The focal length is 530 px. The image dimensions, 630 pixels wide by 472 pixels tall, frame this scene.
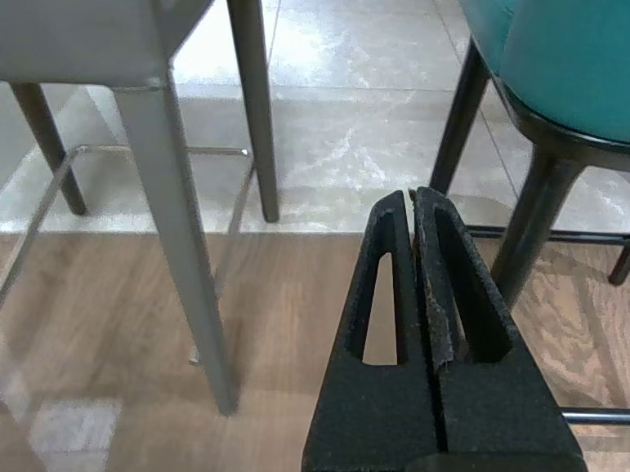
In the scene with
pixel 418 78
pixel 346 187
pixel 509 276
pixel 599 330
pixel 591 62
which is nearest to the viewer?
pixel 591 62

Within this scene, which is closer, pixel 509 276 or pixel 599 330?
pixel 509 276

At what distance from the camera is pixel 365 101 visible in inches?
54.50

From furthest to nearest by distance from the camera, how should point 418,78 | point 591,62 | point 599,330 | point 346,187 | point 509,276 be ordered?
point 418,78, point 346,187, point 599,330, point 509,276, point 591,62

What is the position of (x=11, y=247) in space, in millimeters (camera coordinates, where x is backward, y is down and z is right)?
(-1022, 21, -548)

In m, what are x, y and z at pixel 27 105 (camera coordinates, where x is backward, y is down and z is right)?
(-0.892, -0.209, -0.457)

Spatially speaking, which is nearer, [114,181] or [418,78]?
[114,181]

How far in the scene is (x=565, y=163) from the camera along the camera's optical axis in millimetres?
394

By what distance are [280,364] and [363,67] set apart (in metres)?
1.00

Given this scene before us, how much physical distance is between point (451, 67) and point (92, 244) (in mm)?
1090

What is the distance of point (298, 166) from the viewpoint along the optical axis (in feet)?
3.88

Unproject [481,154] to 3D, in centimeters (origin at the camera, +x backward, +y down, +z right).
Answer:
(-120.9, -19.2, 39.6)

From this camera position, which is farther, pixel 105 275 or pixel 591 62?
pixel 105 275

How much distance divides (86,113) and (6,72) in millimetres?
999

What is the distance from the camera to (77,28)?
389 millimetres

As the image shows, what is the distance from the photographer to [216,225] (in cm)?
105.4

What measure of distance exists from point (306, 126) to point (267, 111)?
0.43 meters

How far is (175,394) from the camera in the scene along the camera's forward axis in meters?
0.80

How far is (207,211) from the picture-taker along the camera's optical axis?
1.09 meters

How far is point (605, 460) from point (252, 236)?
69.7 cm

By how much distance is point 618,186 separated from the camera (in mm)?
1115

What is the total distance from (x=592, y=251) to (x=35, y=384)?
982mm

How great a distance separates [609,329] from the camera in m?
0.85
